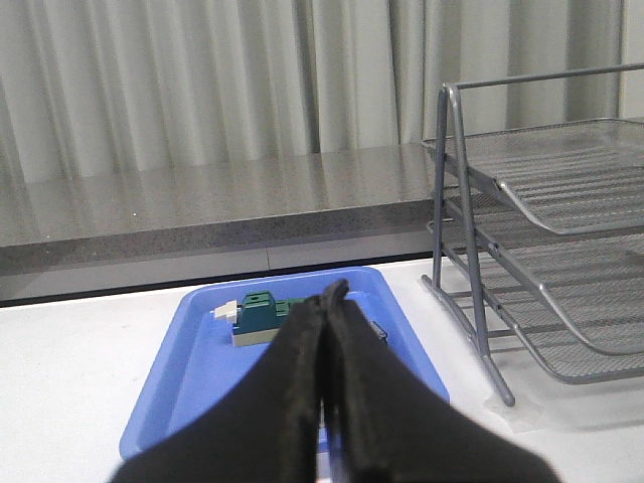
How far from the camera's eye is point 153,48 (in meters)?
1.244

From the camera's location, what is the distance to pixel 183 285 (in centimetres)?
76.8

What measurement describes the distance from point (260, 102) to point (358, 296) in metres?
0.770

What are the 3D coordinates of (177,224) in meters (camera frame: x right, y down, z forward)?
(-0.219, 0.009, 0.745)

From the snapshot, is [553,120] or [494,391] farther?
[553,120]

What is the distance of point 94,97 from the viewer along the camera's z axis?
126.8 centimetres

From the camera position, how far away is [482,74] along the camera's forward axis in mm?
1282

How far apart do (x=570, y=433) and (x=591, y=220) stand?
0.167 m

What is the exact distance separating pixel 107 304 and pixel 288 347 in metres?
0.708

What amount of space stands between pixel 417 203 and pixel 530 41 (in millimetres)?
804

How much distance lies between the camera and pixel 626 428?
386 mm

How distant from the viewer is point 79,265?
0.748 meters

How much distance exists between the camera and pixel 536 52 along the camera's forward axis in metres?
1.290

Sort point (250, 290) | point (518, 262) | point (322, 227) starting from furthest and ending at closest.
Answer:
point (322, 227) > point (250, 290) > point (518, 262)

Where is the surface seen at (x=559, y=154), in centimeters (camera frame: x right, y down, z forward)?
(30.7, -8.4, 64.4)

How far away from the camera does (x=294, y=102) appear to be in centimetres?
126.5

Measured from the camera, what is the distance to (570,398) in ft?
1.399

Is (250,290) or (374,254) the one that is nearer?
(250,290)

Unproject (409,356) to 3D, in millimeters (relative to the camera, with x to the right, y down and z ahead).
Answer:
(82, 130, 468)

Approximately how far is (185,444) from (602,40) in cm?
148.3

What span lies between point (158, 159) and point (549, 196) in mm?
1081

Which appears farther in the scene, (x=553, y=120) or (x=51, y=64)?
(x=553, y=120)

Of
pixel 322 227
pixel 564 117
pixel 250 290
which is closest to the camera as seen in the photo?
pixel 250 290
